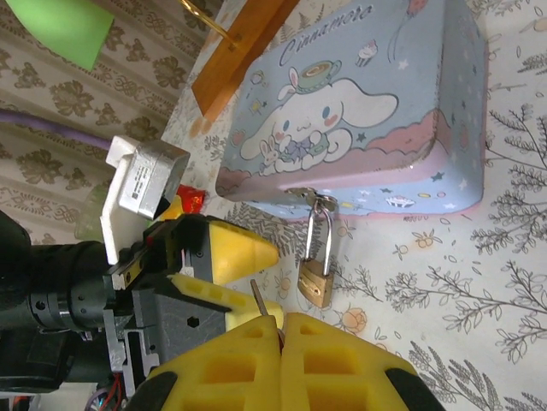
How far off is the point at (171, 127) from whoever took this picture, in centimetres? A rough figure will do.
63 centimetres.
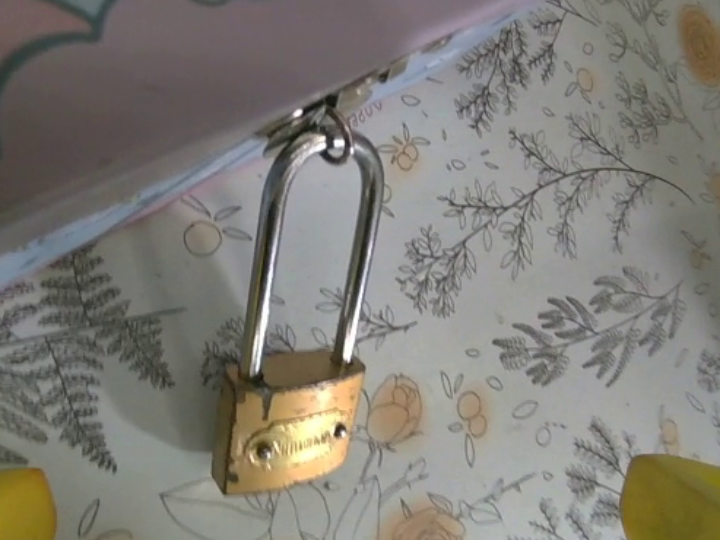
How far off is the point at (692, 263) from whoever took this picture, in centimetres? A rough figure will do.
24 centimetres.
